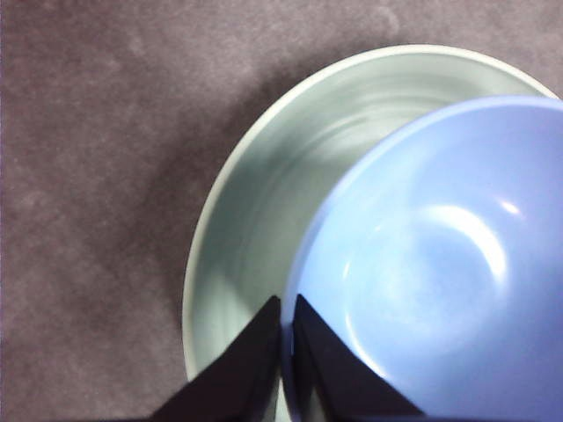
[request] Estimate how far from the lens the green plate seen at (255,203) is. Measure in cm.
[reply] 15.0 cm
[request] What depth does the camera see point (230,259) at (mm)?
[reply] 145 mm
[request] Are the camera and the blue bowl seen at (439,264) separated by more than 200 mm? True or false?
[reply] false
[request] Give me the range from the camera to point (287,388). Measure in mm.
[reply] 98 mm
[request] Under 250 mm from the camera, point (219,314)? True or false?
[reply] true
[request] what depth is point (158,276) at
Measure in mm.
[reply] 153 mm
